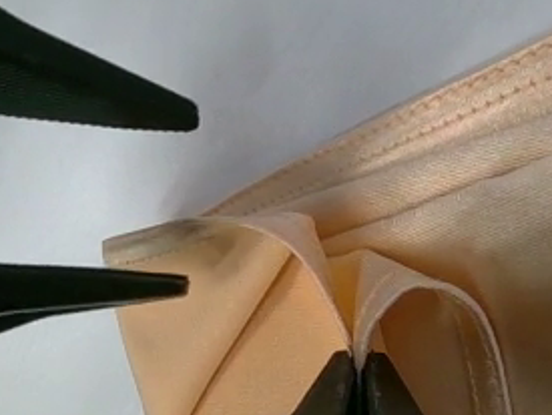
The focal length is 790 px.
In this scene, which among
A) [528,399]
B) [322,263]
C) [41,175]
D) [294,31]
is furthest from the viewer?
[41,175]

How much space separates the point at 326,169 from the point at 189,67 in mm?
52

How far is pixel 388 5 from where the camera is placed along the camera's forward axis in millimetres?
154

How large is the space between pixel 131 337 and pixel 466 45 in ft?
0.34

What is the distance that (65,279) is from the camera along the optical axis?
13.8 cm

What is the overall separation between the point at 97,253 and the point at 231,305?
7.6 centimetres

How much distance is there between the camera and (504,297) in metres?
0.13

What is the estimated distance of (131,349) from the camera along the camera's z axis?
19.3cm

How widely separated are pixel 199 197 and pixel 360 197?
0.05 metres

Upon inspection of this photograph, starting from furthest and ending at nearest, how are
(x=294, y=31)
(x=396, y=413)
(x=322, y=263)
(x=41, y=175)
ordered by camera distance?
(x=41, y=175)
(x=294, y=31)
(x=322, y=263)
(x=396, y=413)

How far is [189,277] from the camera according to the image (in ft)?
0.57

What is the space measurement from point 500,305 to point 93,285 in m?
0.07

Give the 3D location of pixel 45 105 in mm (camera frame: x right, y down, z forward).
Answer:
(-41, -18, 150)

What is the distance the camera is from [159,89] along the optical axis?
0.16 meters

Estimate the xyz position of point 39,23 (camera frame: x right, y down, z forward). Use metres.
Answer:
(-0.070, -0.055, 0.251)

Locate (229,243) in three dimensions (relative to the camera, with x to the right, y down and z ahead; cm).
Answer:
(-0.9, 0.8, 16.8)

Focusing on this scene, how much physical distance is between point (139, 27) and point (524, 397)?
5.44 inches

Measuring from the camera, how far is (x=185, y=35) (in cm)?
19.9

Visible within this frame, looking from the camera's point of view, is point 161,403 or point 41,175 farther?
point 41,175

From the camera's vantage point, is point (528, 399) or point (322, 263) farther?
point (322, 263)

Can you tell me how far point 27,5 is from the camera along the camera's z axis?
0.26 meters

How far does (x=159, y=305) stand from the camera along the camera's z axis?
184 mm

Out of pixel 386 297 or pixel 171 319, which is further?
pixel 171 319
